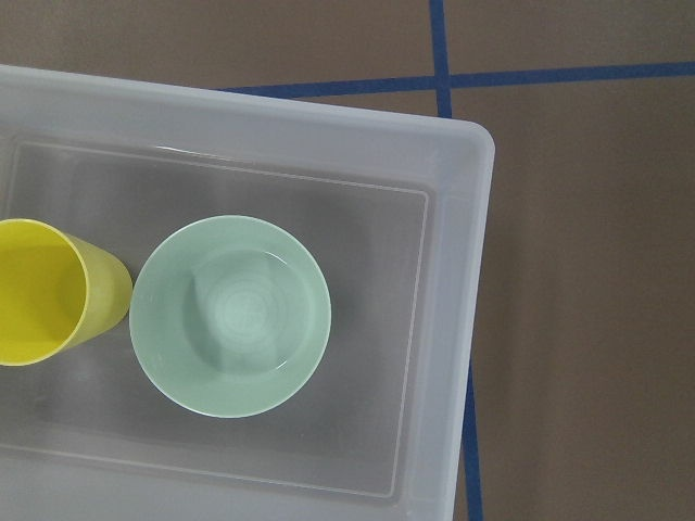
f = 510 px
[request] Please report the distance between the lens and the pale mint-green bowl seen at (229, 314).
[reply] 0.346 metres
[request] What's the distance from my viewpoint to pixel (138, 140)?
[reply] 0.349 metres
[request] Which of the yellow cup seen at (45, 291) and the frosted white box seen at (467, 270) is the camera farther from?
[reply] the yellow cup
